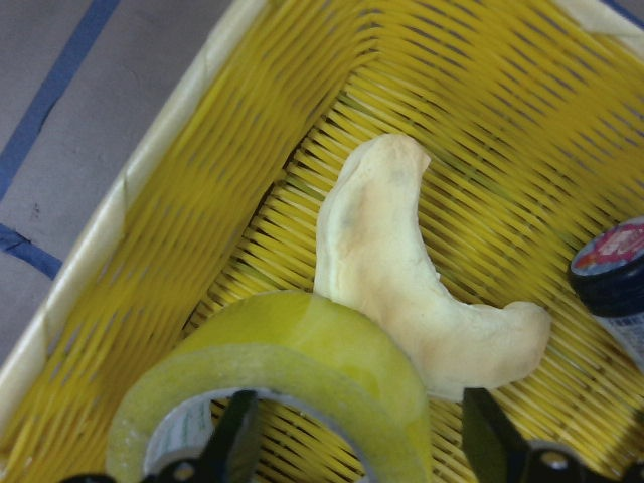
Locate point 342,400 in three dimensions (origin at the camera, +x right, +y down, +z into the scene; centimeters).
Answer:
(0.6, 4.7, 13.8)

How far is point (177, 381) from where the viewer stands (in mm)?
145

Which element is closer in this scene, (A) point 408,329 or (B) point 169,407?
(B) point 169,407

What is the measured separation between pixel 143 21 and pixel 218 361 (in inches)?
6.15

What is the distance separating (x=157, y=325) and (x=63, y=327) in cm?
4.7

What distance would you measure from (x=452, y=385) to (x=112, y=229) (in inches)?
5.29

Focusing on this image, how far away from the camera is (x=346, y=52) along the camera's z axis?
0.646 feet

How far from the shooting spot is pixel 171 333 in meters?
0.205

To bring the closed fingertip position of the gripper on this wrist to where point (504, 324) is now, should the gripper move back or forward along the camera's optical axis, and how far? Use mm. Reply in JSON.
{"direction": "forward", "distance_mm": 22}

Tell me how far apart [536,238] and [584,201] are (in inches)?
1.09

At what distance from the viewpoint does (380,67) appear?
207mm

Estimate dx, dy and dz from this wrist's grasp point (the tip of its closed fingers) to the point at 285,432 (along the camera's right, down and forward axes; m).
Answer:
(-0.030, 0.030, 0.057)

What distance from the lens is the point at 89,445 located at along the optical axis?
192 mm

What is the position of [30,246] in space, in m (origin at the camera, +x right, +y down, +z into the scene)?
(-0.133, 0.001, 0.212)

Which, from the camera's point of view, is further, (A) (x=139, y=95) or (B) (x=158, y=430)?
(A) (x=139, y=95)

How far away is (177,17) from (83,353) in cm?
14.7

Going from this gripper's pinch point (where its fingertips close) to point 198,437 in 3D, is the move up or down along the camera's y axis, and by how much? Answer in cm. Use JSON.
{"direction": "down", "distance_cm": 2.4}

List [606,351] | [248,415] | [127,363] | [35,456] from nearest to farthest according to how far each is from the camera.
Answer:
[248,415] → [35,456] → [127,363] → [606,351]

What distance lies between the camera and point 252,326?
15.2cm

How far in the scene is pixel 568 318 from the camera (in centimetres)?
21.3

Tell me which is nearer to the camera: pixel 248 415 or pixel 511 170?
pixel 248 415

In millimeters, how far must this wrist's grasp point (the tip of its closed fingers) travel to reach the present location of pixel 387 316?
36

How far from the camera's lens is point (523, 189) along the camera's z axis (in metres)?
0.210

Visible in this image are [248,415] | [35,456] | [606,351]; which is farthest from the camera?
[606,351]

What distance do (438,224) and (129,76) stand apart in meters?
0.153

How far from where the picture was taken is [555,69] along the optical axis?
17.3 cm

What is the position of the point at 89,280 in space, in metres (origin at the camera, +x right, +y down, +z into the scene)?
(-0.075, 0.012, 0.150)
